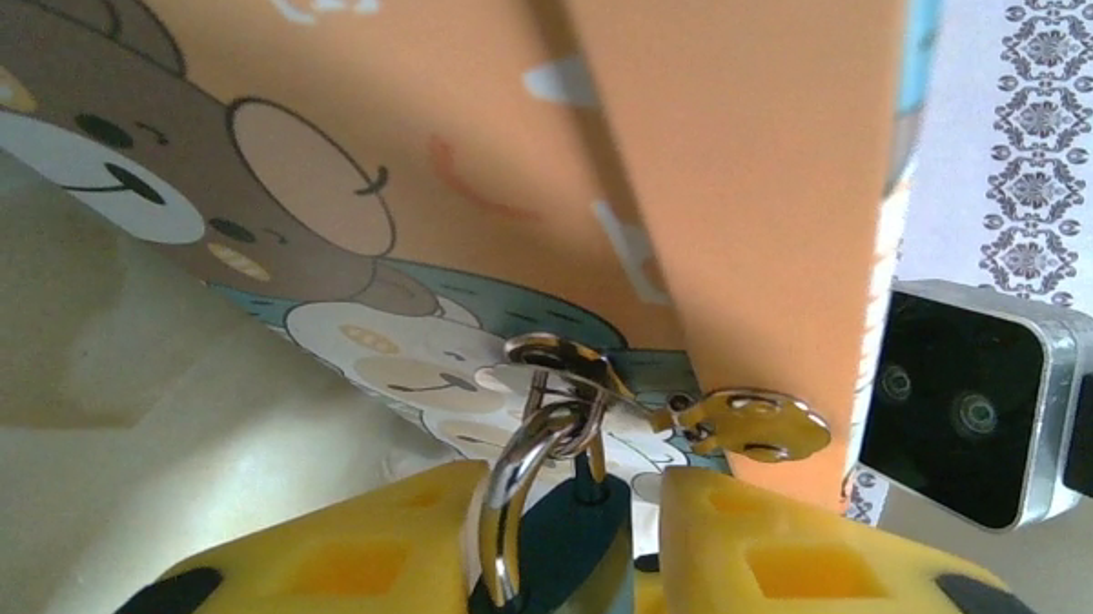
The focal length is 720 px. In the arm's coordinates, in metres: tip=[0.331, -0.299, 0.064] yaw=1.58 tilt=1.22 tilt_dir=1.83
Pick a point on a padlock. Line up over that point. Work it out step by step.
Padlock: at (552, 596)
Going straight down, the gripper lands at: (285, 435)
Offset right in the image ≈ -0.020 m, ignoring height (the point only appears right of the landing spot because of the viewpoint)
Offset up in the image ≈ 0.002 m
Image right, in the arm's axes = (cos(yaw), sin(yaw)) = (cos(1.58), sin(1.58)) = (-0.009, 1.000)
Image up, in the arm's axes = (-sin(yaw), cos(yaw)) = (-1.000, -0.009)
Move = offset right × image right + offset up × image up = -0.020 × (-0.009, 1.000) + 0.002 × (-1.000, -0.009) = (-0.002, -0.020) m
Goal = tip + move = (0.331, -0.299) + (-0.002, -0.020) = (0.329, -0.319) m
Distance to move = √((-0.002)² + (-0.020)²) = 0.02010 m
Lined up before moving (within 0.02 m)? 0.02010 ≥ 0.02, so no
